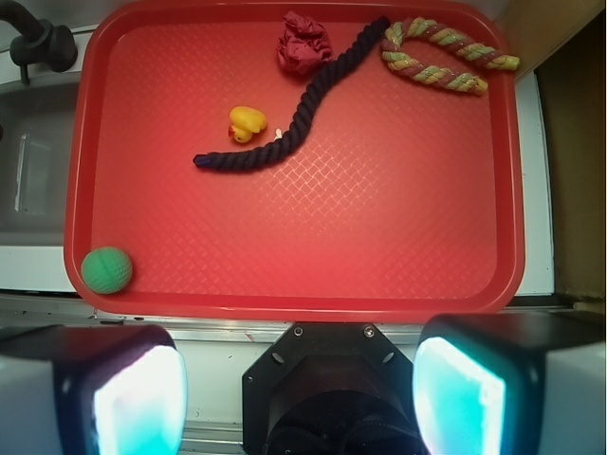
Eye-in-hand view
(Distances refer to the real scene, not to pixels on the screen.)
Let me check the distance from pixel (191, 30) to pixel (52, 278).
11.6 inches
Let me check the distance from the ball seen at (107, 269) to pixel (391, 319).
10.0 inches
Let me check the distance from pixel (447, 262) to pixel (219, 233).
8.5 inches
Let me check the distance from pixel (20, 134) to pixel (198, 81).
8.4 inches
